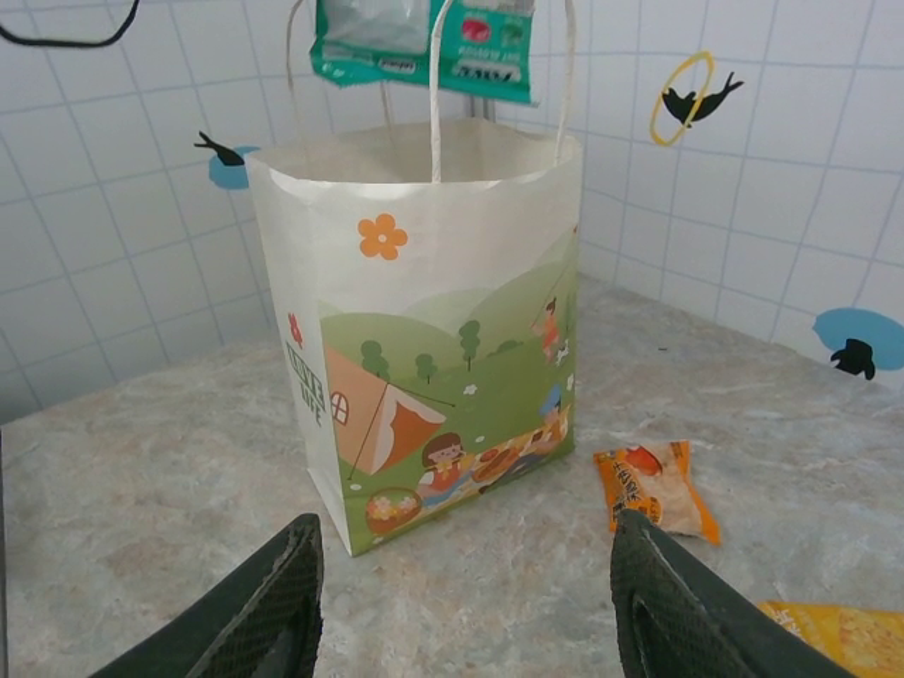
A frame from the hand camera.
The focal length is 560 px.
Question: Reading the camera's view from left to right, is the gripper reached before the yellow-orange snack packet near (644, 476)?
Answer: yes

Question: From the camera's view, would pushing the green packet near (369, 43) on its left side make it slide toward the yellow-orange snack packet near (644, 476)?
Answer: yes

